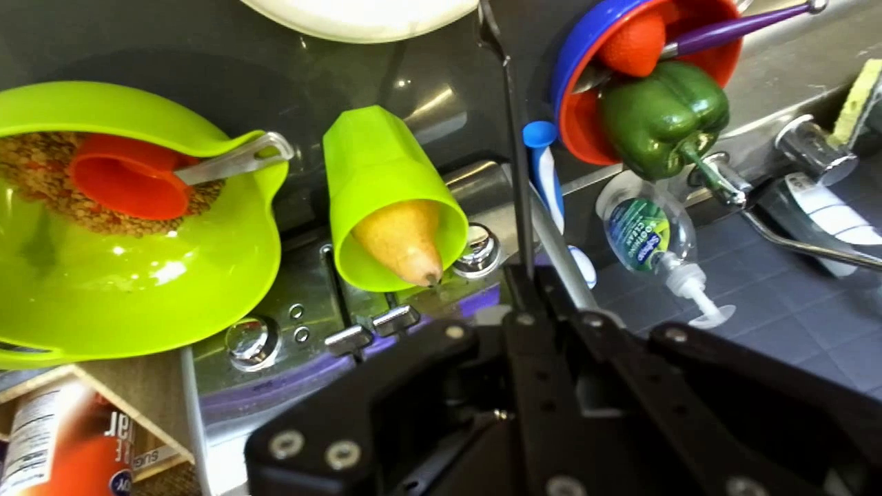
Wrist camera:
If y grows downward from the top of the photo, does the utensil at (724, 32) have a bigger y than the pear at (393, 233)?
No

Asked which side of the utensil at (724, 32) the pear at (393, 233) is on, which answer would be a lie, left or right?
Right

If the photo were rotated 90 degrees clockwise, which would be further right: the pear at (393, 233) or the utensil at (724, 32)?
The utensil

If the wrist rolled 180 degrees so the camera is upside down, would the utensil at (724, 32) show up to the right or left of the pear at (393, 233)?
Left

